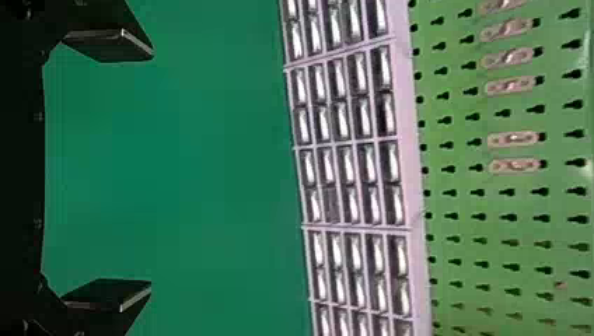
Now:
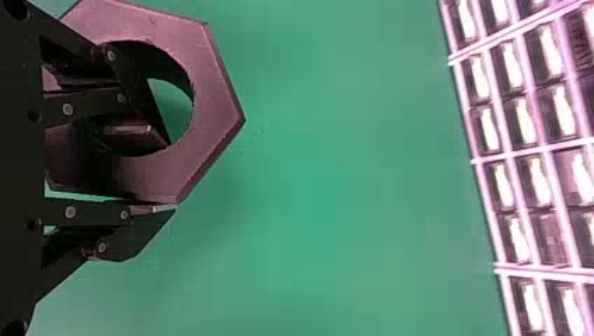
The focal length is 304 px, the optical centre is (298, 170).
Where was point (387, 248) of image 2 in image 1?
[212, 210]
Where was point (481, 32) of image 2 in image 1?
[304, 52]
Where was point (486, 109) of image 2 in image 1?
[303, 111]
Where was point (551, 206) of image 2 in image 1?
[333, 183]
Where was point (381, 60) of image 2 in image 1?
[222, 65]
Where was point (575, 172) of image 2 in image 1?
[346, 161]
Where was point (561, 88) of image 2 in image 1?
[343, 105]
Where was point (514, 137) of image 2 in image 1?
[318, 134]
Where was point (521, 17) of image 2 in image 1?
[327, 49]
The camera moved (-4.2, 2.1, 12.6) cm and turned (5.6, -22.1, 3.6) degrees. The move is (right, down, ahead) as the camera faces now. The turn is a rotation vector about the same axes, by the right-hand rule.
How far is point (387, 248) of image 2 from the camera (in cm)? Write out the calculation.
In image 1: (212, 210)
Lens distortion: small
With the camera's turn undone = (212, 210) rotated by (-5.6, 22.1, -3.6) degrees = (335, 241)
Parallax in x = 335 - 387 = -52 px
Pixels from centre = 335 - 298 = 37 px
Depth = (focal length * move right - pixels from centre * move ahead) / parallax = (304 * (-4.2) - 37 * 12.6) / (-52) = (-1276.8 - 466.2) / (-52) = -1743 / (-52) = 33.5 cm
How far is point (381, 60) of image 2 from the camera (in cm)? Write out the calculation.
In image 1: (222, 65)
Lens distortion: small
With the camera's turn undone = (222, 65) rotated by (-5.6, 22.1, -3.6) degrees = (336, 101)
Parallax in x = 336 - 381 = -45 px
Pixels from centre = 336 - 298 = 38 px
Depth = (focal length * move right - pixels from centre * move ahead) / parallax = (304 * (-4.2) - 38 * 12.6) / (-45) = (-1276.8 - 478.8) / (-45) = -1755.6 / (-45) = 39.0 cm
